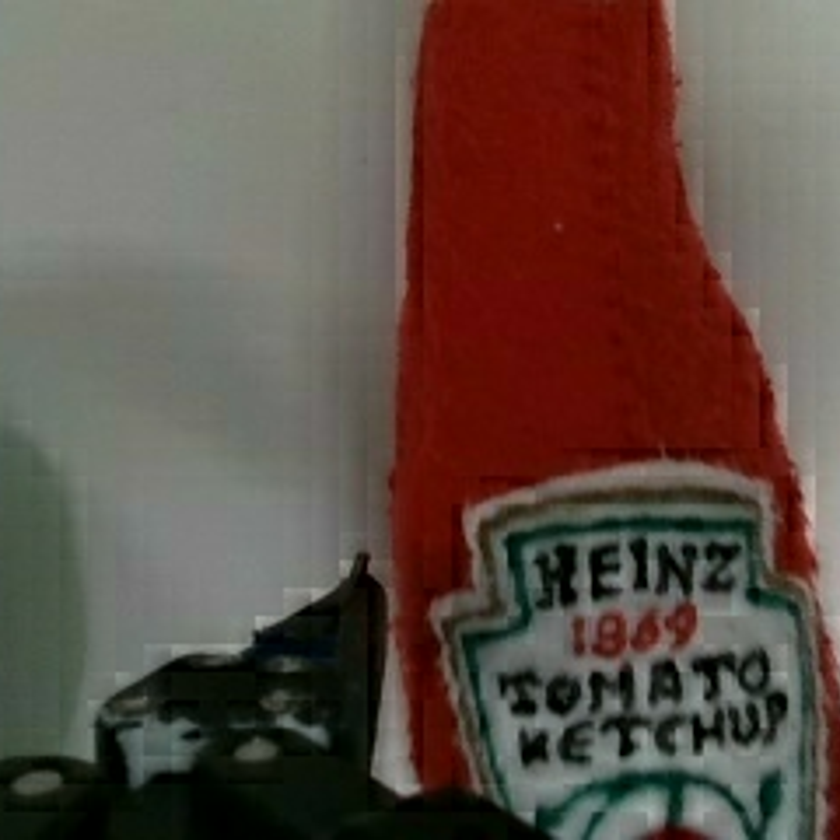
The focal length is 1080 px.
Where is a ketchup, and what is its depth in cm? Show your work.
Location: (575, 330)
Edge pixels: (395, 425), (773, 417)
Span in pixels = sqrt((773 - 395)^2 + (425 - 417)^2) = 378 px
True span ≈ 5.6 cm
Distance from the camera = focal length * true span / span in pixels = 1080 * 5.6 / 378 = 16.0 cm
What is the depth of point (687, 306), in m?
0.16
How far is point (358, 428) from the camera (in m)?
0.21
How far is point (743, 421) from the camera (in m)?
0.16
